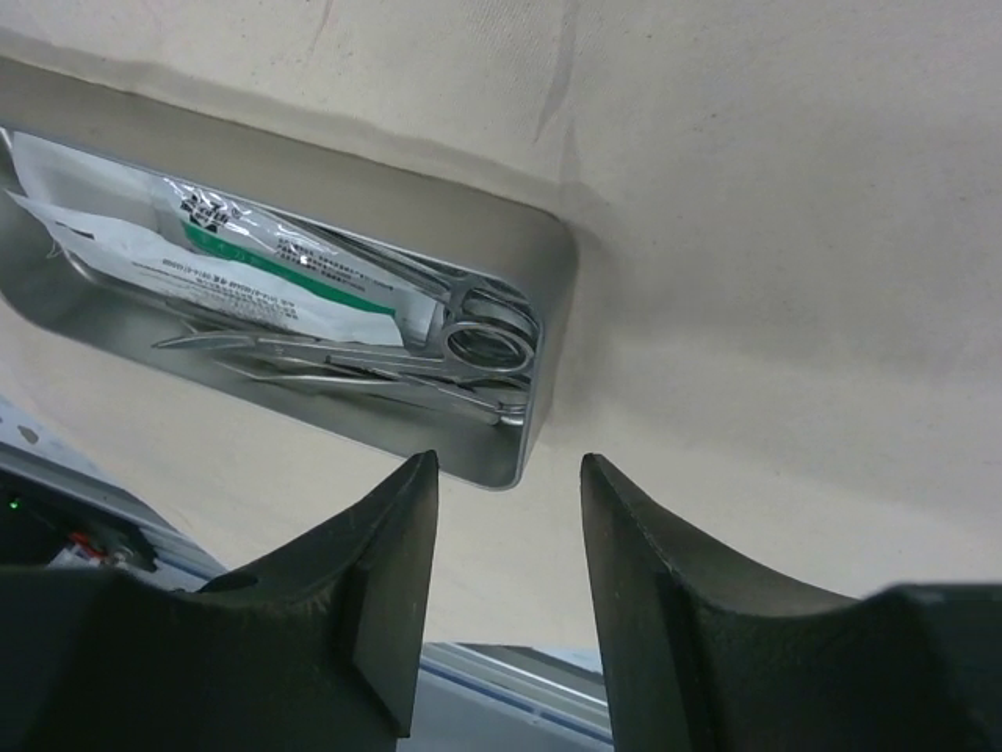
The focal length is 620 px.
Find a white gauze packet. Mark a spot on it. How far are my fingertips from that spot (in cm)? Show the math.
Where the fingertips would meet: pixel (507, 460), depth ≈ 14.9 cm
White gauze packet: pixel (127, 251), depth ≈ 19.1 cm
Forward = object depth - fingertip depth = 19.1 - 14.9 = 4.2 cm
Right of the fingertips ≈ -12.0 cm
Down from the fingertips ≈ -6.0 cm
Total distance = √(forward² + right² + down²) = √(4.2² + (-12.0)² + (-6.0)²) = 14.1 cm
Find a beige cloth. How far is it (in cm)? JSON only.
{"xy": [771, 173], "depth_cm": 12.8}
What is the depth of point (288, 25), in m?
0.142
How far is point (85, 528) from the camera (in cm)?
48.1
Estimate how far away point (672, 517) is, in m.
0.099
